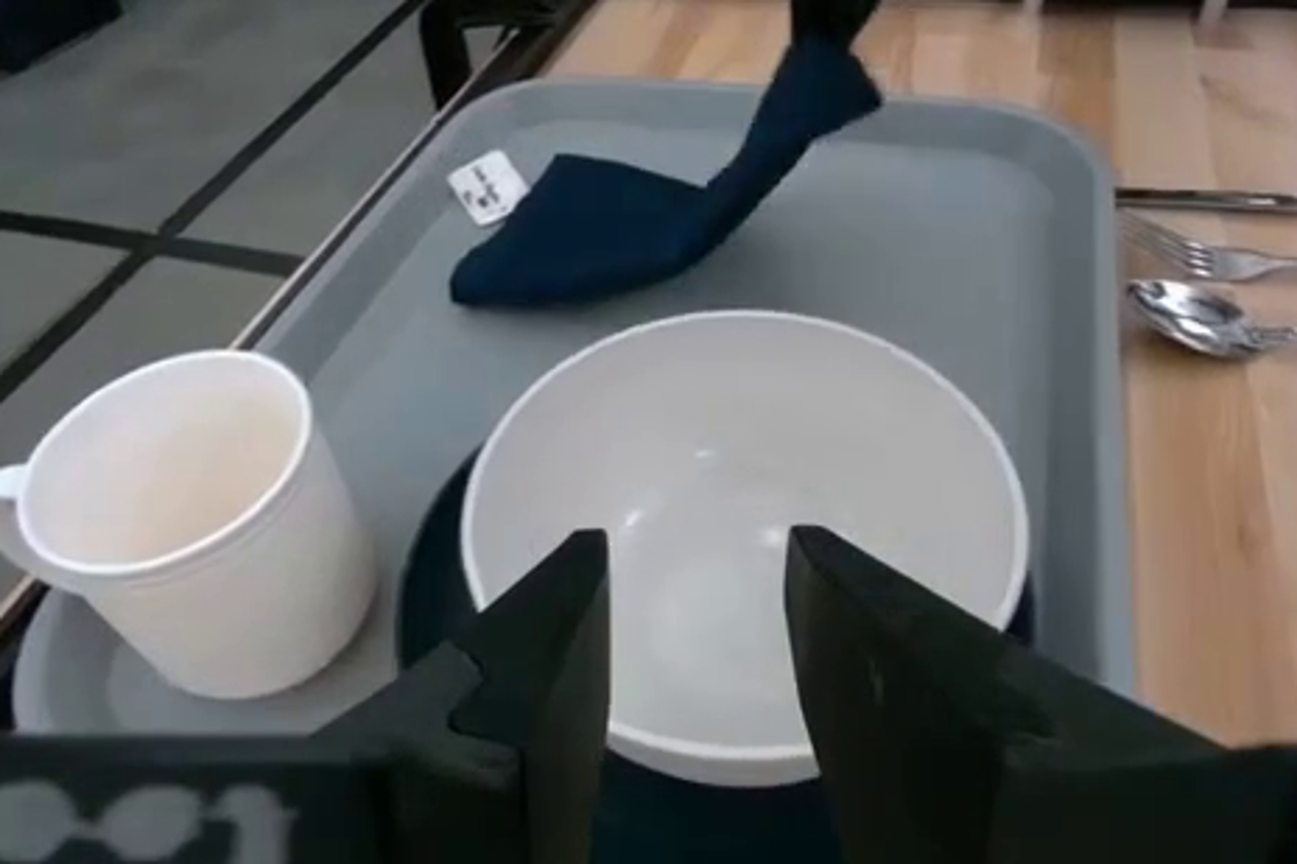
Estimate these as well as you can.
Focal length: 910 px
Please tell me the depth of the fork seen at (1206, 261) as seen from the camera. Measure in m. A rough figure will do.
0.41

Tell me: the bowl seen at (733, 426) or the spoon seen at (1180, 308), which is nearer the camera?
bowl

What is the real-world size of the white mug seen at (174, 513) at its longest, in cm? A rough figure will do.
11

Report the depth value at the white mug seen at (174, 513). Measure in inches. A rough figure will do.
12

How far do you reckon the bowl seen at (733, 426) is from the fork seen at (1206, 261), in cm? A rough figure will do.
26

